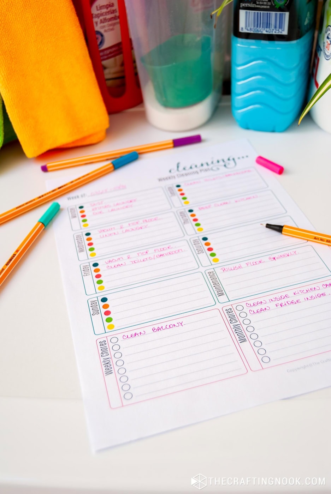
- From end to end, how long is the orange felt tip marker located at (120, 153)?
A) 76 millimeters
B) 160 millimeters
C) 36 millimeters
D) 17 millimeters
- B
